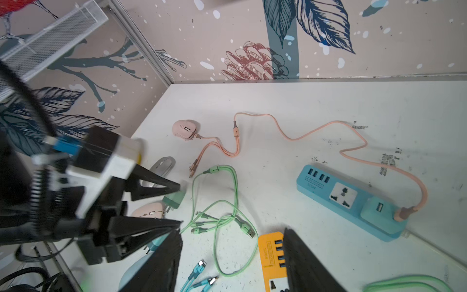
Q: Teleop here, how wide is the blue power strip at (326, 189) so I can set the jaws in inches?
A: roughly 2 in
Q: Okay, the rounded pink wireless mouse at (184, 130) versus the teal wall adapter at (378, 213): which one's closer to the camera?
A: the teal wall adapter
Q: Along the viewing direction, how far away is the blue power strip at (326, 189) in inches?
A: roughly 12 in
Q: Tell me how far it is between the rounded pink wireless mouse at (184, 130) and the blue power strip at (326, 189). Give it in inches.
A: roughly 17 in
